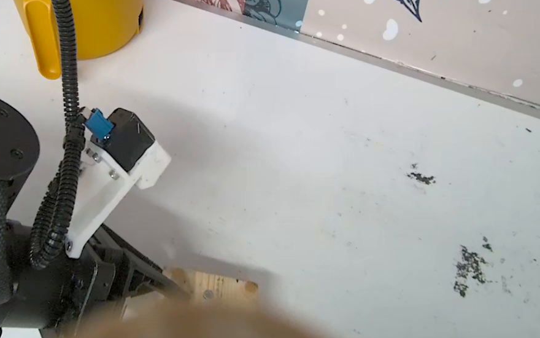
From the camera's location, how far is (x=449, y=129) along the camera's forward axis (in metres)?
0.525

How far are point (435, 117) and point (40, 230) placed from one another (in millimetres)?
453

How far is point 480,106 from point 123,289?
0.473m

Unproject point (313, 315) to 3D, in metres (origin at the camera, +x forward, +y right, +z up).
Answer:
(0.387, 0.033, -0.116)

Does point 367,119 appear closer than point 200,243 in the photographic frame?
No

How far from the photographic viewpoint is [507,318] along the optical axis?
16.60 inches

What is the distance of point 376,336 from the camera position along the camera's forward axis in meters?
0.389

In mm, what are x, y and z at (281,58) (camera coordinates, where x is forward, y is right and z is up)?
(539, 12, 135)

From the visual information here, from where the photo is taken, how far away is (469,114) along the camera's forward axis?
0.542 metres

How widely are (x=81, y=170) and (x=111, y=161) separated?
0.021 m

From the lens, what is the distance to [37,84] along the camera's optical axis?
0.454 meters

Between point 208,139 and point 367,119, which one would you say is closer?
point 208,139

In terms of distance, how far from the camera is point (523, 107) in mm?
572

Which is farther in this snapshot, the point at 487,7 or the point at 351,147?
the point at 487,7

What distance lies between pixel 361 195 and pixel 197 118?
0.629 ft

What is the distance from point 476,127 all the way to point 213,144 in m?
0.308

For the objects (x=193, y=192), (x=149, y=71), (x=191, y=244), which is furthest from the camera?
(x=149, y=71)

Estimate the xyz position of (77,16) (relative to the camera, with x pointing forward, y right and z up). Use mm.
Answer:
(419, -215, 158)

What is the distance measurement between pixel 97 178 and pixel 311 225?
9.04 inches

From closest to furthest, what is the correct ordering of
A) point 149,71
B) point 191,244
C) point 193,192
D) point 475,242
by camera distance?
point 191,244
point 193,192
point 475,242
point 149,71

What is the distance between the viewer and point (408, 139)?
508 millimetres

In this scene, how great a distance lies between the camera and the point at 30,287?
22.9 cm

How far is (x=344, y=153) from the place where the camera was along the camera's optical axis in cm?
48.1
